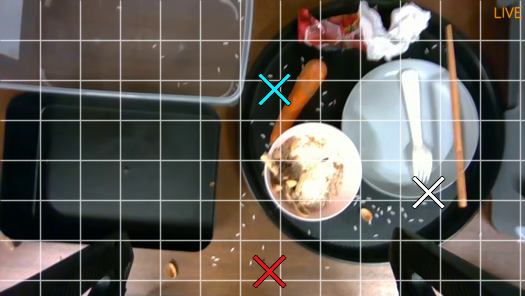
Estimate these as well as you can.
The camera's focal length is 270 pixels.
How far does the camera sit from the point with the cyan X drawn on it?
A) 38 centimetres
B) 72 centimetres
A) 38 centimetres
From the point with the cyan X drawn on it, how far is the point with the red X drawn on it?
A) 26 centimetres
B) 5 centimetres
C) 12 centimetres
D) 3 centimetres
A) 26 centimetres
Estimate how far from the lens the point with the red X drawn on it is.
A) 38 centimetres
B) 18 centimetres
A) 38 centimetres
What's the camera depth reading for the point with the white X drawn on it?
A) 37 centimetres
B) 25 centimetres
A) 37 centimetres
